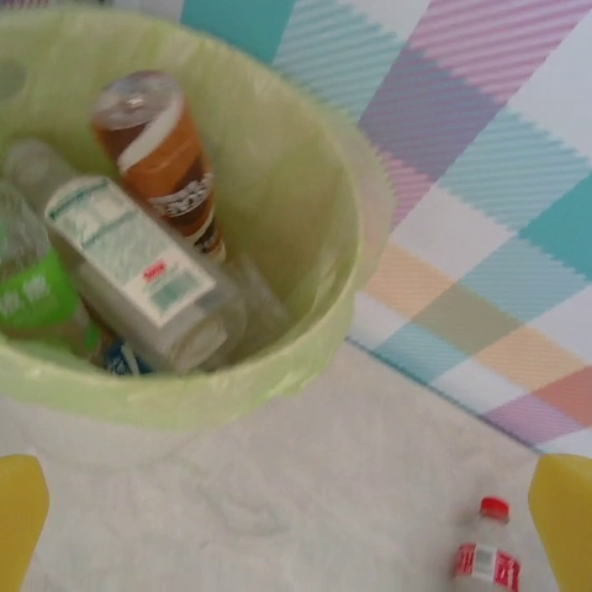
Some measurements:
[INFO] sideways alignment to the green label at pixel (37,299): left 5 in
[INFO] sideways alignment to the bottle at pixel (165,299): left 2 in
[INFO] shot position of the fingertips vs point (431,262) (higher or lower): lower
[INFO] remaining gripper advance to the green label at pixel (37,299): 6 in
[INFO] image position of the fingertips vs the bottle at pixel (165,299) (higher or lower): lower
